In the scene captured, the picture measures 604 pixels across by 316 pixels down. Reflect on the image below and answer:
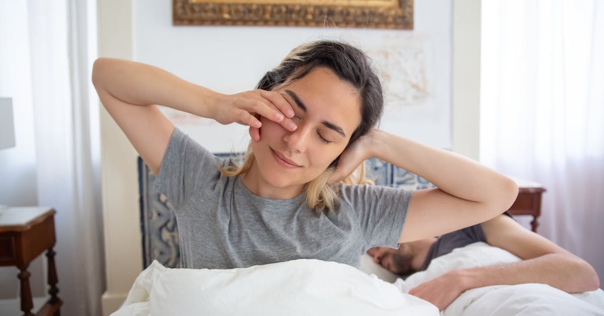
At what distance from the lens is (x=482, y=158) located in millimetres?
2568

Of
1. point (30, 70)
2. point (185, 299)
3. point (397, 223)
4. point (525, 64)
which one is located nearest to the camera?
point (185, 299)

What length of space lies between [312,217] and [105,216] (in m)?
1.20

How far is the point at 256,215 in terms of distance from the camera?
3.46 ft

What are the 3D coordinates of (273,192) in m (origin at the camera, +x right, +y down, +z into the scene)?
(-0.07, 0.09, 1.09)

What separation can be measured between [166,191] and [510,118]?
7.26ft

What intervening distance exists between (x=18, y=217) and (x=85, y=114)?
0.59 metres

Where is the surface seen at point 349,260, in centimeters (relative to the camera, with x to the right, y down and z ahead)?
(12, 26, 107)

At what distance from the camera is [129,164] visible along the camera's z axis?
1.82 m

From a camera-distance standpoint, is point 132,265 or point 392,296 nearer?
point 392,296

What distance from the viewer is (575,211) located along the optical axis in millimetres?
2605

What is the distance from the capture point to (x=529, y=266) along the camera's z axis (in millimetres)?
1221

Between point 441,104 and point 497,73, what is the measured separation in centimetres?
78

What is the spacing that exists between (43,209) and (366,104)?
164 cm

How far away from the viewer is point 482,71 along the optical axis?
249cm

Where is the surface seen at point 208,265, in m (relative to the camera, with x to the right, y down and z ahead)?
(-0.23, 0.27, 1.03)

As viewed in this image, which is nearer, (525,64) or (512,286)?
(512,286)

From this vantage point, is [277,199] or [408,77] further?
[408,77]

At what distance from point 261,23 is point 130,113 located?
37.2 inches

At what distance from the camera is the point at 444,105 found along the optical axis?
6.46ft

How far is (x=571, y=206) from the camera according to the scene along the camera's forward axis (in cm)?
261

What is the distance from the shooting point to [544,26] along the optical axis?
2.46 meters

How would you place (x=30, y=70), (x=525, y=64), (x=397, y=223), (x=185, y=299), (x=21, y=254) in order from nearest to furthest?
(x=185, y=299), (x=397, y=223), (x=21, y=254), (x=30, y=70), (x=525, y=64)
